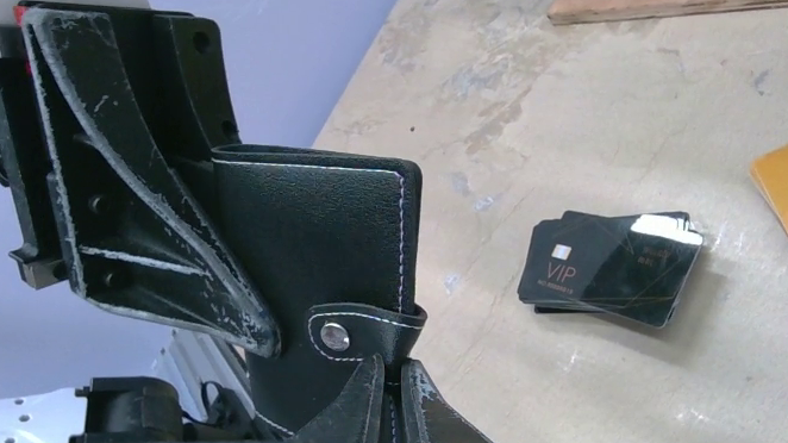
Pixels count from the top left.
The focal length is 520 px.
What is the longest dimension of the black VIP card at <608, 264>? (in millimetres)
close to 95 millimetres
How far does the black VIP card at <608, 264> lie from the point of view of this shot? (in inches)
Close to 11.5 inches.
